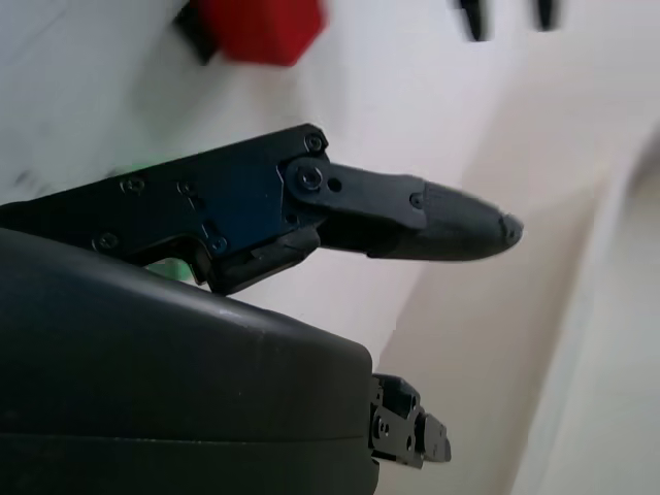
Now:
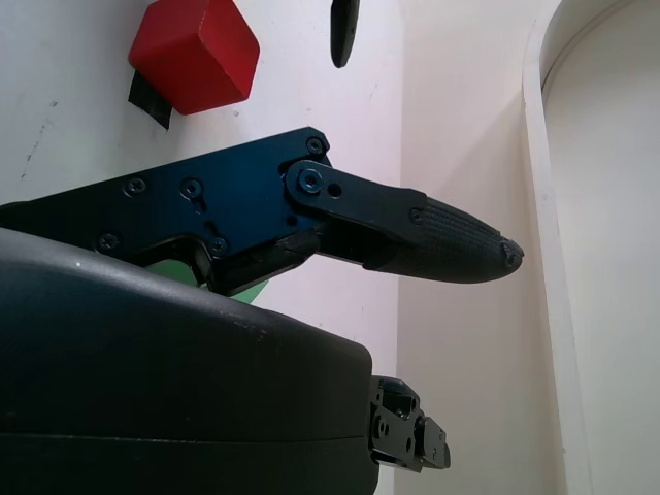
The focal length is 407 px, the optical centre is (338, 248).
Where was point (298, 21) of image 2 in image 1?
[401, 19]
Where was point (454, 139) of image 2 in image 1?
[520, 198]
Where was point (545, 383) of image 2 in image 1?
[506, 478]
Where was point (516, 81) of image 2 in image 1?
[609, 166]
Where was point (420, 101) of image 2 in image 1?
[502, 147]
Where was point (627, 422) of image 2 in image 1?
out of view
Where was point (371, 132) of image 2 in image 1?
[436, 158]
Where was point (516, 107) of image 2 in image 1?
[597, 191]
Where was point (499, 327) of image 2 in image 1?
[485, 401]
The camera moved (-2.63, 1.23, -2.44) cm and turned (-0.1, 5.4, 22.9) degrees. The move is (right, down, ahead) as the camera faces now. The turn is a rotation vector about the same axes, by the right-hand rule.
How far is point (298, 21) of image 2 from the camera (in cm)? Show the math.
In image 1: (401, 19)
Lens distortion: small
With the camera's turn undone = (401, 19) rotated by (0.1, -5.4, -22.9) degrees = (269, 19)
Shift in x = 269 - 298 = -29 px
Pixels from centre = 269 - 338 = -69 px
Depth = (focal length * move right - pixels from centre * move ahead) / shift = (407 * (-2.63) - (-69) * (-2.44)) / (-29) = (-1070.41 - 168.36) / (-29) = -1238.77 / (-29) = 42.7 cm
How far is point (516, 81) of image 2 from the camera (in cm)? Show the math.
In image 1: (609, 166)
Lens distortion: small
With the camera's turn undone = (609, 166) rotated by (0.1, -5.4, -22.9) degrees = (508, 83)
Shift in x = 508 - 516 = -8 px, too small to triangulate
Depth by eye: about 90.7 cm
